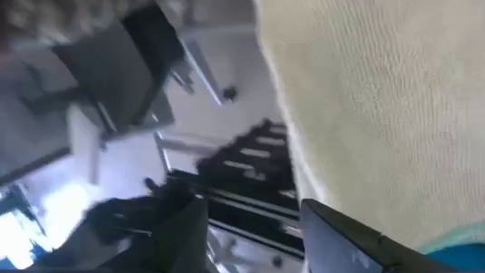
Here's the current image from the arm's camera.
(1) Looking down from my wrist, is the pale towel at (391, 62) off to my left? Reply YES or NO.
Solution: NO
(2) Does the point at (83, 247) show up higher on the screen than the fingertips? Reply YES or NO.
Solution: NO.
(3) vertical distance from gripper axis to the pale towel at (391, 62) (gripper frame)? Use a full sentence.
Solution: In the gripper frame, the vertical correction needed to align with the pale towel at (391, 62) is 50 millimeters up.
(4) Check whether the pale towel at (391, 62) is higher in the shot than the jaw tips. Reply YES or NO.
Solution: YES.
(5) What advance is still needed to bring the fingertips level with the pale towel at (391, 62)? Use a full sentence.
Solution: Looking down the gripper's axis, the fingertips are behind the pale towel at (391, 62) by 52 millimeters.
